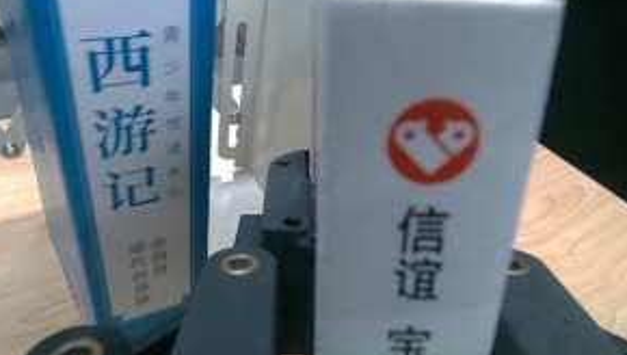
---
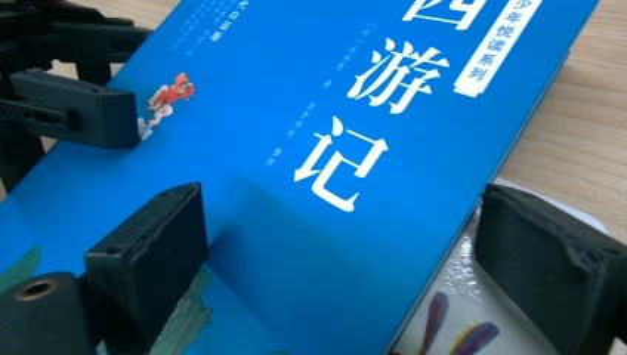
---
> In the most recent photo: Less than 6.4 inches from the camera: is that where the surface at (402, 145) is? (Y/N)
Y
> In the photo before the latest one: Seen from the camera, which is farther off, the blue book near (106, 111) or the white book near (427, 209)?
the blue book
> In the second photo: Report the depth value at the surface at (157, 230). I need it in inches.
2.5 inches
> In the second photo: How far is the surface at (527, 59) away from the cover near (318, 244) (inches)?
2.9 inches
